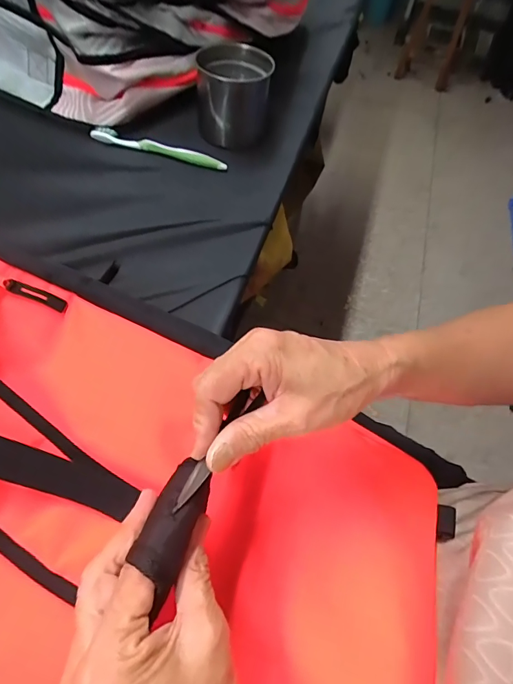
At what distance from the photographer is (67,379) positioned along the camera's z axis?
0.335m

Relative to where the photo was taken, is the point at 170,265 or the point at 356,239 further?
the point at 356,239

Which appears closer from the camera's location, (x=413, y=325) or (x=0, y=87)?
(x=0, y=87)

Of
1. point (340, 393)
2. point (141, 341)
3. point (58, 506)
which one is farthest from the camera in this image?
point (141, 341)

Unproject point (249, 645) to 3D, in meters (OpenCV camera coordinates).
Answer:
(-0.005, 0.198, 0.264)

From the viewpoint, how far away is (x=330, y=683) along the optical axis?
0.251m

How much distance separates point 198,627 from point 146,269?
34.4cm

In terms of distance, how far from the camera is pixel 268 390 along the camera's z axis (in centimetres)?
23.9

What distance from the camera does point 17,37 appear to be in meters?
0.556

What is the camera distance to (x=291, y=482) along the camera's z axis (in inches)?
12.35

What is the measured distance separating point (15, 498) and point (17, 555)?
0.118ft

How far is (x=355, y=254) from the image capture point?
1.504 m

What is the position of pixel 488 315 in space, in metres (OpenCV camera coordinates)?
(0.186, -0.022, 0.325)

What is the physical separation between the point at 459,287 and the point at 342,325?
23.50 inches

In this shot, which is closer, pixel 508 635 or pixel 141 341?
pixel 508 635

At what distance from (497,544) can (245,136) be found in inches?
20.98

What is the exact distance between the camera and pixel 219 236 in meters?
0.486

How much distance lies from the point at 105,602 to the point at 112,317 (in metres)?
0.224

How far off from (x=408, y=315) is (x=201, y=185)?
1136 millimetres

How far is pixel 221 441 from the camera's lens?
0.234 metres

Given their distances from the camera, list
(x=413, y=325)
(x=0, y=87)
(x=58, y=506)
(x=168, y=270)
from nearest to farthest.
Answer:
(x=58, y=506)
(x=168, y=270)
(x=0, y=87)
(x=413, y=325)

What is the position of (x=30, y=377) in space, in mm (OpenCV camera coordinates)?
(-185, 29, 332)

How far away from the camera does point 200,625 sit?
8.09 inches
